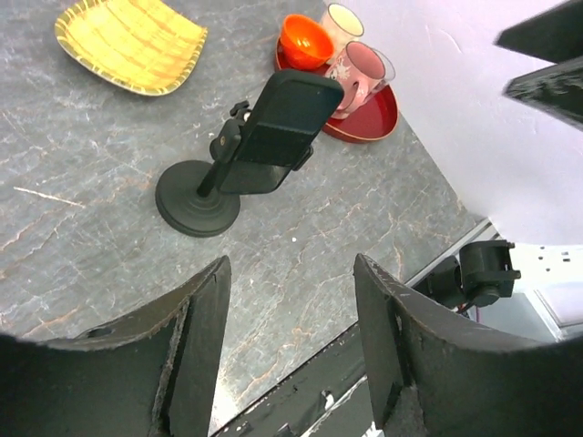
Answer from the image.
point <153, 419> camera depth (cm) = 7.1
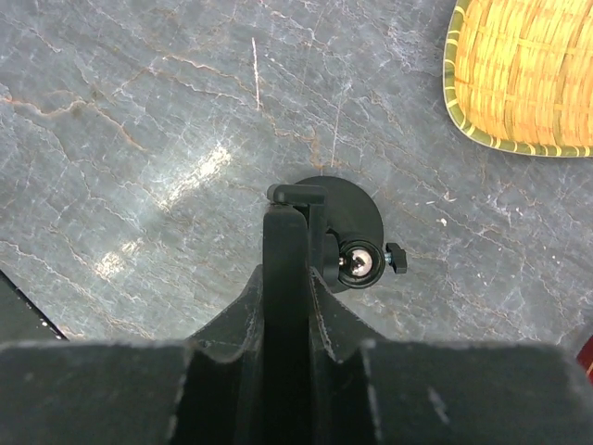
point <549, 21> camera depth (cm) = 33.3
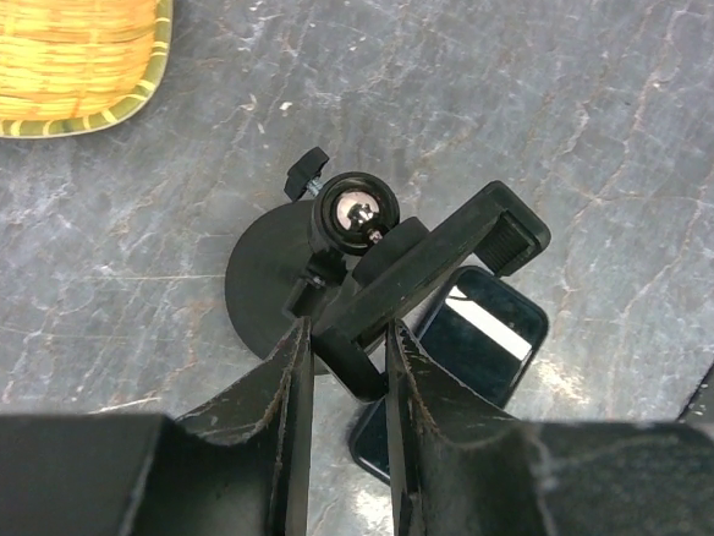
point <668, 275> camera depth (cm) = 34.3
